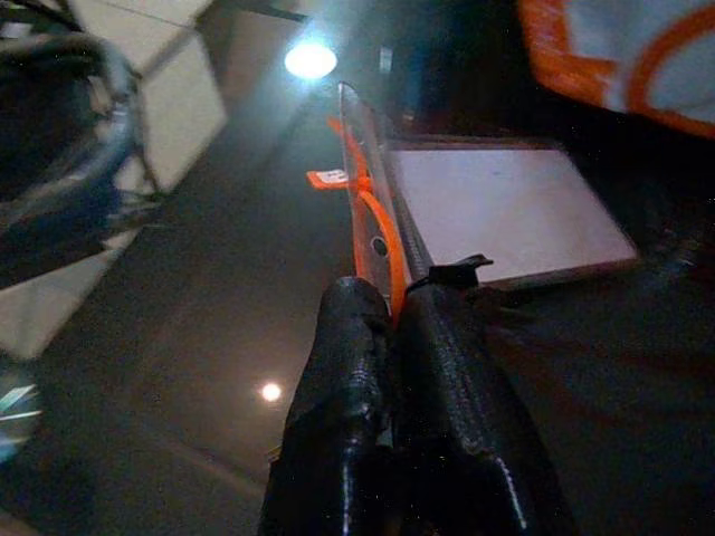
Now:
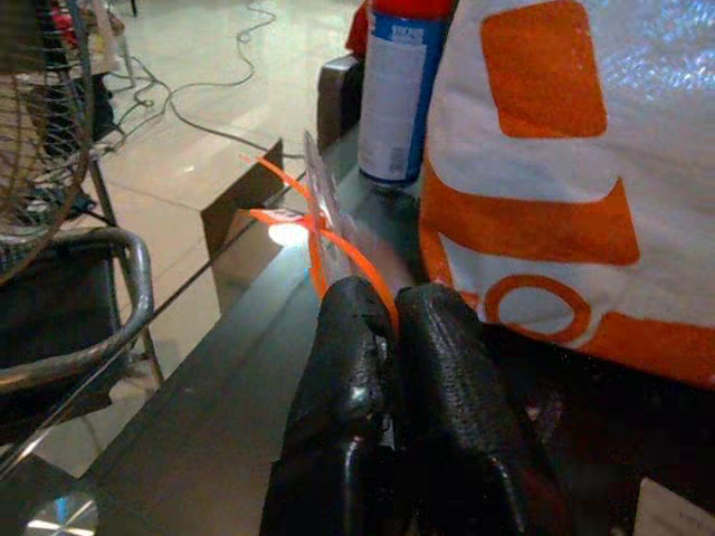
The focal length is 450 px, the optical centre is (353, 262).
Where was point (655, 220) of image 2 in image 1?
out of view
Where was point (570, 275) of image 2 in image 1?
out of view
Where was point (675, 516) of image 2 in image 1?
out of view
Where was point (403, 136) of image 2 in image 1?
out of view
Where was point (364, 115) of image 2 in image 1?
out of view
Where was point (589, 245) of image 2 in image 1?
out of view
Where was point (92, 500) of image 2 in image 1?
[33, 385]
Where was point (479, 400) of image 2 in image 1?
on the gripper
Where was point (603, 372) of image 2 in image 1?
out of view
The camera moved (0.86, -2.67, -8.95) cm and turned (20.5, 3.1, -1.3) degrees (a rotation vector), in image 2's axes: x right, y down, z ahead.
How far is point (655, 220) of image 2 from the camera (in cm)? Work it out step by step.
Match in image 1: out of view, so can't triangulate
Depth: about 19.2 cm
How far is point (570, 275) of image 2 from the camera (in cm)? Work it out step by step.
Match in image 1: out of view, so can't triangulate
Depth: about 22.3 cm
